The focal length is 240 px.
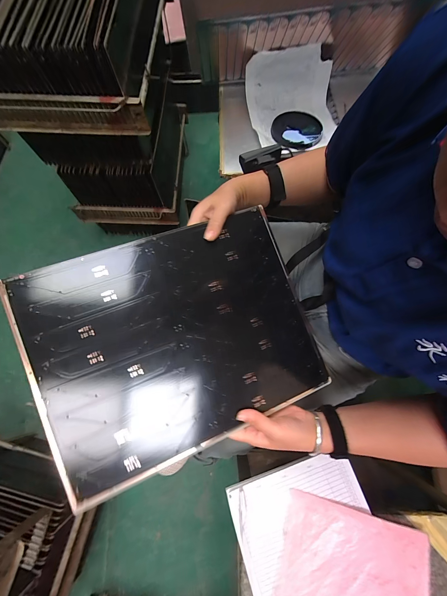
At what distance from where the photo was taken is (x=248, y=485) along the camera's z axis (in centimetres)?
40.9

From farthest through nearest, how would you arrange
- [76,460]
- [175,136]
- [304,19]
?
[175,136] → [304,19] → [76,460]

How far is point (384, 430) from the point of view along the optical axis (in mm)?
330

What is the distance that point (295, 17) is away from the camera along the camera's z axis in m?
0.45

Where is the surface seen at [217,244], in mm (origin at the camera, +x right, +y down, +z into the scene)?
(-9, -82, 370)

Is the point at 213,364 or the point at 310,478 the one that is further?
the point at 310,478

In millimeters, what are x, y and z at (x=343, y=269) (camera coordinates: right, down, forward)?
(162, -39, 327)

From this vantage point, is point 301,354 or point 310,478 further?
point 310,478

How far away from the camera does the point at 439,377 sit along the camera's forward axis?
0.24 m

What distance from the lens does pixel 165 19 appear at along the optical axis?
3.058ft

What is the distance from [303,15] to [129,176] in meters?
0.56

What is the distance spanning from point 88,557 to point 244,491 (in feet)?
2.61

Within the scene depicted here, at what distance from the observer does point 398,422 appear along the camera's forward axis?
329 mm

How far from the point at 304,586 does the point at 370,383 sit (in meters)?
0.35

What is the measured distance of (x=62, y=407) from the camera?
305 mm

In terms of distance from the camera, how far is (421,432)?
1.027ft

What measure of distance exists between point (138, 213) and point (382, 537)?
104.1 cm

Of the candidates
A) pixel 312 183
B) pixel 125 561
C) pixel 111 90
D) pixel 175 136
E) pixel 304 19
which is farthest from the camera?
pixel 175 136

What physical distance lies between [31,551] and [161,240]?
2.531 ft

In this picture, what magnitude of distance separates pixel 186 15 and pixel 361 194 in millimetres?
612

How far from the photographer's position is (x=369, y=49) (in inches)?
22.26

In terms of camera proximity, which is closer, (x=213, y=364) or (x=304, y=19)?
(x=213, y=364)

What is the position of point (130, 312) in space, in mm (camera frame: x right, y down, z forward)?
(-130, 20, 337)
